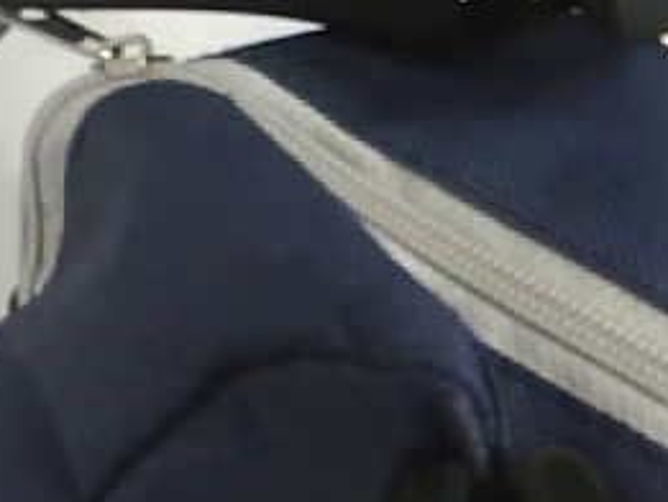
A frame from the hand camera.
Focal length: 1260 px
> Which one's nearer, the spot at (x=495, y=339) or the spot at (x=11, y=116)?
the spot at (x=495, y=339)
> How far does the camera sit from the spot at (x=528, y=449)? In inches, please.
roughly 4.6 inches
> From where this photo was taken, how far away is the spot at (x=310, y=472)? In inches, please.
roughly 4.9 inches
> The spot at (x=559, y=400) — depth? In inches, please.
roughly 4.7 inches
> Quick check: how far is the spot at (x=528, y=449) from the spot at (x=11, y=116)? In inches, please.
roughly 12.6 inches
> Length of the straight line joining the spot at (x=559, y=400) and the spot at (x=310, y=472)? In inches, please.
roughly 1.0 inches
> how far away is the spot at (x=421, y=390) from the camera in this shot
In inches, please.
roughly 4.6 inches
